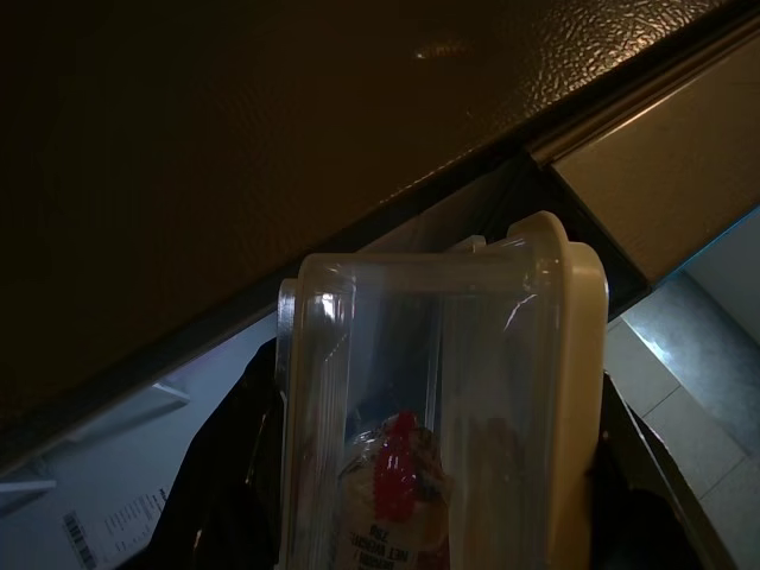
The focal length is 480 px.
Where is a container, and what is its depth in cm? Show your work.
Position in the image: (520, 385)
Edges: (289, 386), (600, 398)
Size in the image = √((600 - 289)² + (398 - 386)²) = 311 px
Real size ≈ 5.0 cm
Depth = focal length × real size / size in the image = 480 × 5.0 / 311 = 7.7 cm
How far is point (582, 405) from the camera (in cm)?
7.0
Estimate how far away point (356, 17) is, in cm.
19.5
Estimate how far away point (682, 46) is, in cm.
21.4
